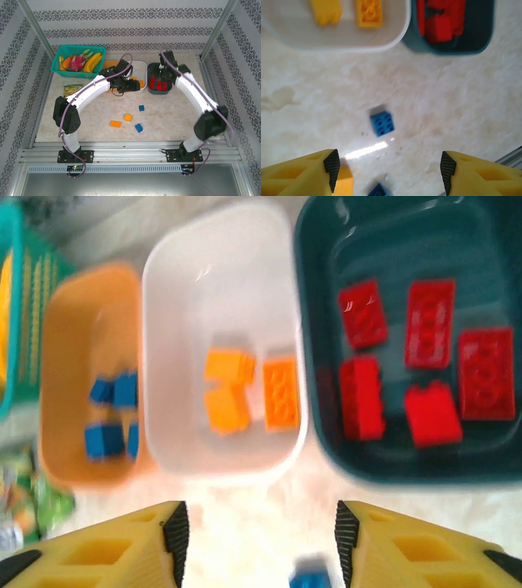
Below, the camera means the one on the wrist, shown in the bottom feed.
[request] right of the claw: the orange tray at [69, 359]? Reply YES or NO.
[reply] NO
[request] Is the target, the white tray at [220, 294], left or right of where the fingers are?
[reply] left
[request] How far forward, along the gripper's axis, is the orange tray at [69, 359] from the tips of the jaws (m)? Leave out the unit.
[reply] 0.325
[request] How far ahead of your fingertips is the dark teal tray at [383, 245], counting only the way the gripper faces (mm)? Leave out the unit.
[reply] 253
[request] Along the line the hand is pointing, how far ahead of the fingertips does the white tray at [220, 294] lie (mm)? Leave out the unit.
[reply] 307
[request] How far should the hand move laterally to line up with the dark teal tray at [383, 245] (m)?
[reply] 0.113 right
